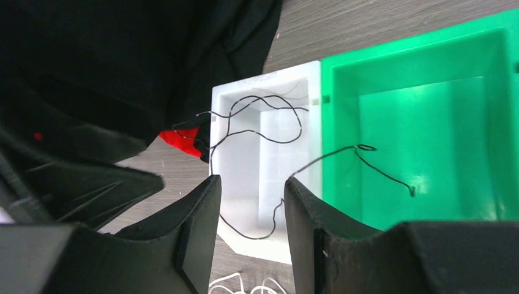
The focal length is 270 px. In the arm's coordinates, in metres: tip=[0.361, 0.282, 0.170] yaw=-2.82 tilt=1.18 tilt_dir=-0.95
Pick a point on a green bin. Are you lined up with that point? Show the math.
Green bin: pixel (428, 55)
Where the gripper would land, going straight down: (340, 192)
Offset right in the picture ~ 0.090 m
Offset up in the picture ~ 0.088 m
Picture right, in the arm's axes = (cos(yaw), sin(yaw)) = (cos(-2.82), sin(-2.82)) = (-0.949, -0.316)
Picture up, in the arm's axes = (-sin(yaw), cos(yaw)) = (0.316, -0.949)
Move = offset right * picture right + offset up * picture up = 0.090 * (-0.949, -0.316) + 0.088 * (0.316, -0.949) = (-0.058, -0.112) m
Target = tip + move = (0.361, 0.282) + (-0.058, -0.112) = (0.303, 0.170) m
Distance to move = sqrt((-0.058)**2 + (-0.112)**2) = 0.126 m
Lined up (within 0.02 m)? 0.126 >= 0.02, so no
